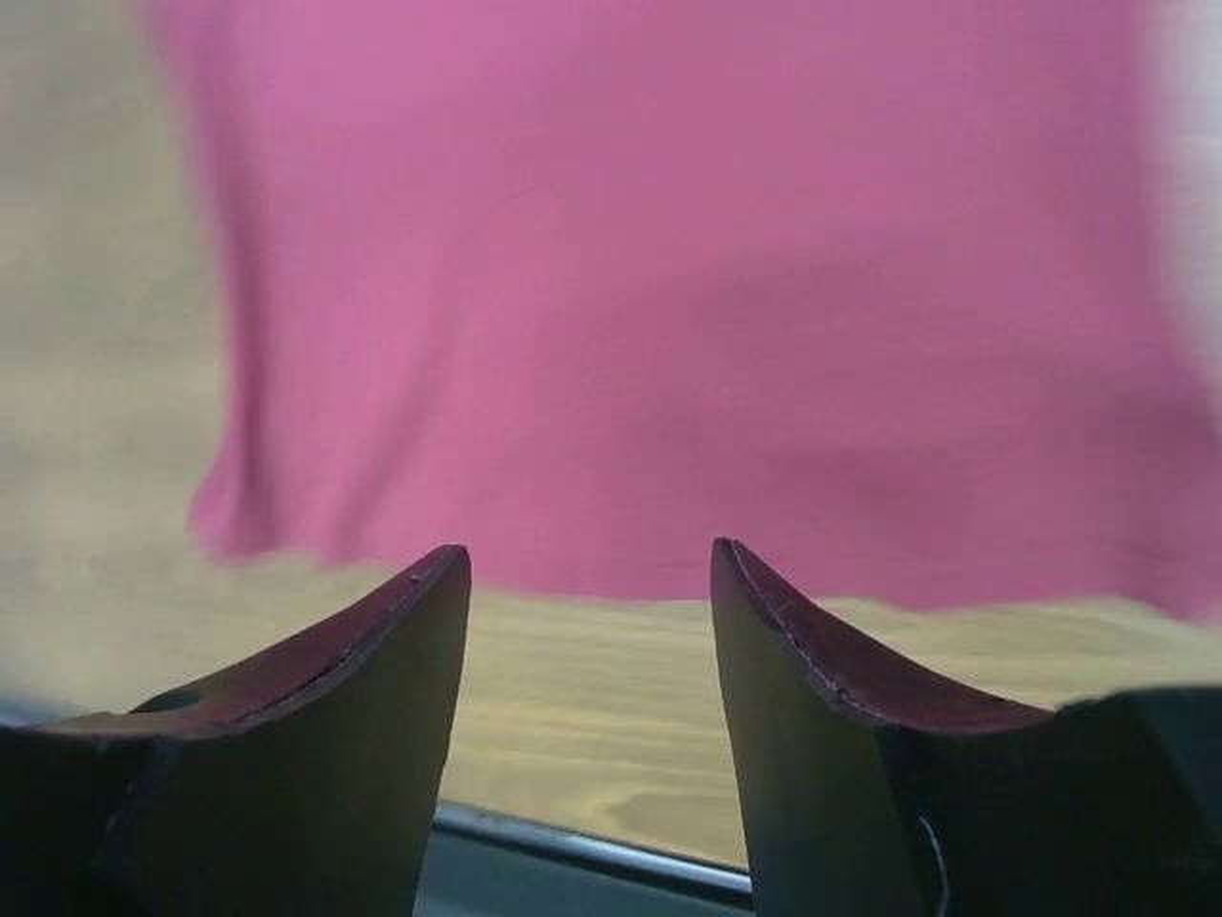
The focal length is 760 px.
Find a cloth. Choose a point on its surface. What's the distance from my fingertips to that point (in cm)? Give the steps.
Where the fingertips would meet: at (588, 561), depth ≈ 14.9 cm
Cloth: at (604, 285), depth ≈ 24.8 cm
Forward = object depth − fingertip depth = 24.8 − 14.9 = 9.9 cm
Right of the fingertips ≈ 0.2 cm
Down from the fingertips ≈ -7.8 cm
Total distance = √(forward² + right² + down²) = √(9.9² + 0.2² + (-7.8)²) = 12.6 cm
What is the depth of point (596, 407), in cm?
26.1
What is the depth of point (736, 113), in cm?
21.7
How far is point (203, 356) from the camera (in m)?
0.339
